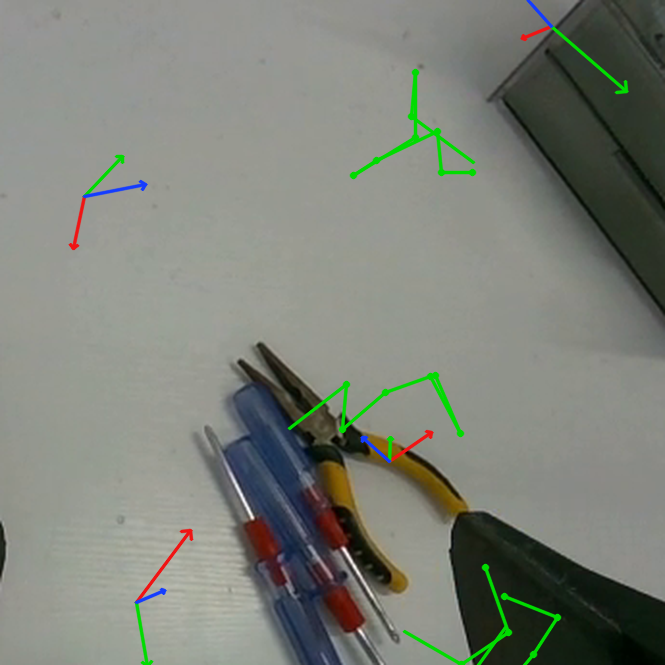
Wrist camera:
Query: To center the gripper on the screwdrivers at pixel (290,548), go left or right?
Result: Right.
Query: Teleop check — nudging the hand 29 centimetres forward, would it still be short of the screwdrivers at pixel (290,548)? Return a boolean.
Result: False
